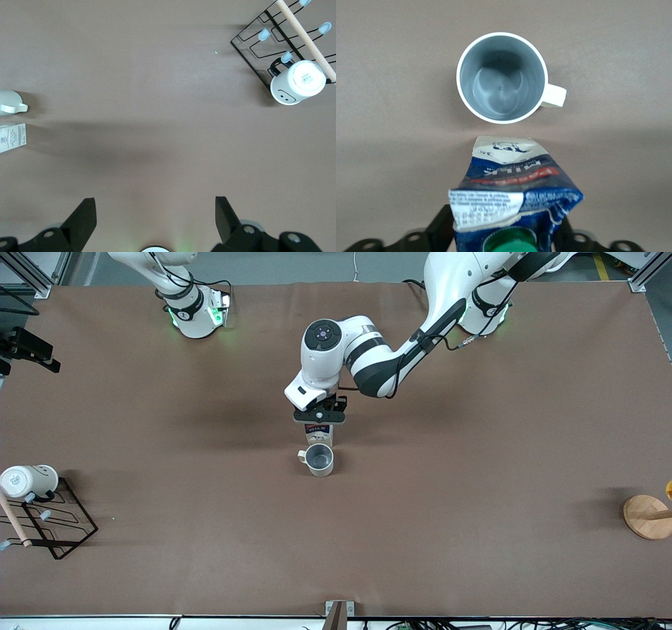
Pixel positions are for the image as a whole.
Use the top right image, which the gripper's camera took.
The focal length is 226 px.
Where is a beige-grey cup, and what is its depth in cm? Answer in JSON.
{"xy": [502, 77], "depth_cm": 29.0}
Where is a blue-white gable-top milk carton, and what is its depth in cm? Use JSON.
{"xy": [510, 201], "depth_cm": 11.4}
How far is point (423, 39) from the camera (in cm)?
27.8
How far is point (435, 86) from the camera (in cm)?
28.7
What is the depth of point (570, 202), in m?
0.12
